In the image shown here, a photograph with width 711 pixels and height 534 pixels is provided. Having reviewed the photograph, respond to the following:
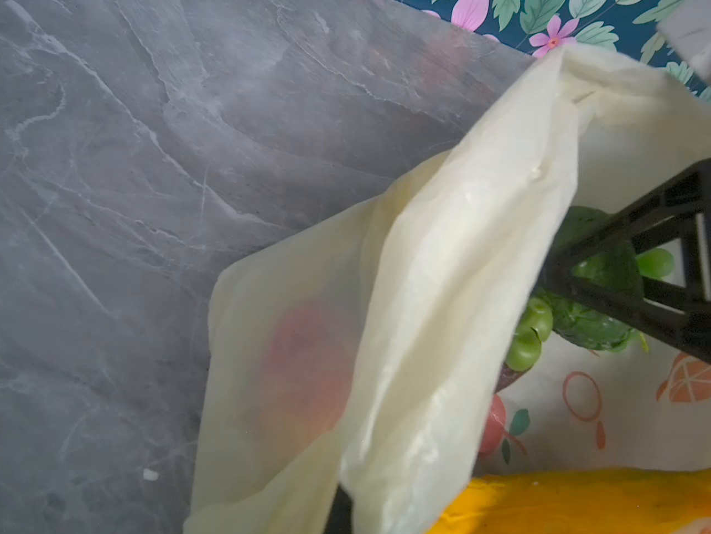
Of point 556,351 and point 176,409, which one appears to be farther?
point 556,351

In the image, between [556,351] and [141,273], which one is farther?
[556,351]

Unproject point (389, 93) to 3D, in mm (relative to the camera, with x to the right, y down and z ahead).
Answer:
(29, -136, 306)

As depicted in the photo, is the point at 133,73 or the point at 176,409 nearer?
the point at 176,409

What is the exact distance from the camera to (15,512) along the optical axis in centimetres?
13.9

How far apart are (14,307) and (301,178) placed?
0.491ft

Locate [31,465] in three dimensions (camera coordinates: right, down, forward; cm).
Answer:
(-12.0, 6.8, 14.5)

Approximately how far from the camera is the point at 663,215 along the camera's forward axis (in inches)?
5.40

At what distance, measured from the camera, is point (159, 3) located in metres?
0.26

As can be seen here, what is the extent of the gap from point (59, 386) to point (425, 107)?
29.6 centimetres

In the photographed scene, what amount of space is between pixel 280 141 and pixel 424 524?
8.77 inches

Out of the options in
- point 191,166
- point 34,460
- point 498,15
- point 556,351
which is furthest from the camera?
point 498,15

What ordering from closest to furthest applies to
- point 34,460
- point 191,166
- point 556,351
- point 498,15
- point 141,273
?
point 34,460, point 141,273, point 191,166, point 556,351, point 498,15

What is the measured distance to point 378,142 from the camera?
10.92 inches

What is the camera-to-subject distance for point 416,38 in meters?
0.36

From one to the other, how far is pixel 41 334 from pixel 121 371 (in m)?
0.04

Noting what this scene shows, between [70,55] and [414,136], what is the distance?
0.746 ft

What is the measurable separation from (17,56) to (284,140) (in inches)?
5.85

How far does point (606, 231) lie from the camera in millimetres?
156

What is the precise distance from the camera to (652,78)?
137 millimetres

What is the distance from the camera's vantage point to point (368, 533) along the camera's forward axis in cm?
6.8

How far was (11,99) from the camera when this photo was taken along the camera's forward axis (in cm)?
20.1

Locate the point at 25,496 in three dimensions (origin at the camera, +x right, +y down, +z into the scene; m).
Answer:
(-0.118, 0.077, 0.142)
